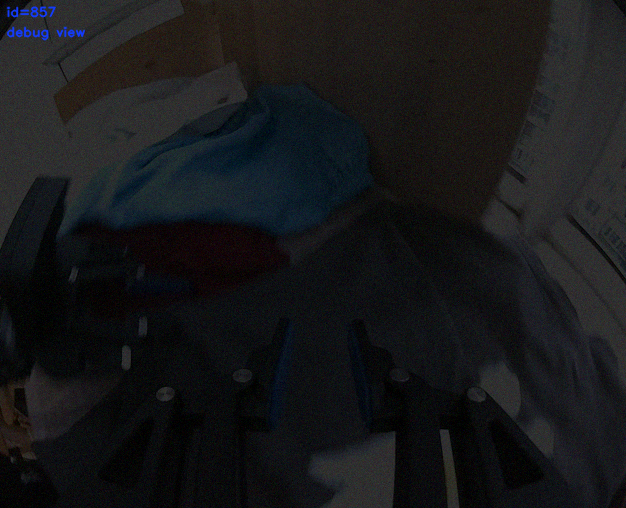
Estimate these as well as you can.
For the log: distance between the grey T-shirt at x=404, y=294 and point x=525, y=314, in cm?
10 cm.
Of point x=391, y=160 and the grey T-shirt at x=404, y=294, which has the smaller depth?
The grey T-shirt at x=404, y=294.
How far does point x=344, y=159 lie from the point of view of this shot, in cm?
24 cm.
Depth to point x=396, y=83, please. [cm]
19 cm.
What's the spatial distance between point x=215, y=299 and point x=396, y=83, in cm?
24 cm.
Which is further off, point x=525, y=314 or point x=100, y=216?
Point x=100, y=216.
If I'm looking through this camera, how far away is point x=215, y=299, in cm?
19 cm.
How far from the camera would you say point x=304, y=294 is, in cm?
19 cm.
